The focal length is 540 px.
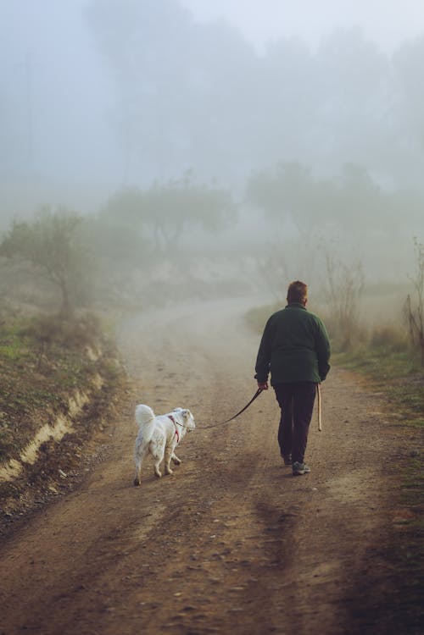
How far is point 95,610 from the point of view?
12.6ft

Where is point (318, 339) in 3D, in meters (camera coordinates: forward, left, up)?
(6.65, -1.30, -0.28)

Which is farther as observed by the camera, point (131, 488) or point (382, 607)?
point (131, 488)

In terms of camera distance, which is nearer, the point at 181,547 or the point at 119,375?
the point at 181,547

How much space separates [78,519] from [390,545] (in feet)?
10.4

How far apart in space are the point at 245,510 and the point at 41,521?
2193 mm

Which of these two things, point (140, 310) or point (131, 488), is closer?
point (131, 488)

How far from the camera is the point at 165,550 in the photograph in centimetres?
469

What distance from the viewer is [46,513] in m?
6.04

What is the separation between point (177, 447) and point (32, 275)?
95.7 feet

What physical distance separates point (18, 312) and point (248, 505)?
18.4 meters

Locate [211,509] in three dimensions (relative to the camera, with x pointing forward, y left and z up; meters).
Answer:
(5.53, 0.00, -1.96)

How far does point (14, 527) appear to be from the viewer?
5750mm

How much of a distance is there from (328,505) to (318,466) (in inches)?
54.6

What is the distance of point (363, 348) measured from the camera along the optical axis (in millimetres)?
15445

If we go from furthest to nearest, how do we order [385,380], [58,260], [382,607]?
[58,260] → [385,380] → [382,607]

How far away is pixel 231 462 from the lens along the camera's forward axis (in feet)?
23.6

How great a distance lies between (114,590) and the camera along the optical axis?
4.09 meters

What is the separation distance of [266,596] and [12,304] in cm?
2441

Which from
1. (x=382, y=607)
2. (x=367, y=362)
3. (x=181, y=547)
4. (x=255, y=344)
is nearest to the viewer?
(x=382, y=607)

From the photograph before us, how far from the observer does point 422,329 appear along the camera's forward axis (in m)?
12.1

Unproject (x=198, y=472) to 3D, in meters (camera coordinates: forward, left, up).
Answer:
(6.98, 0.18, -1.99)

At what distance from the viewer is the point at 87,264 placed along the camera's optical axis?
3453 cm
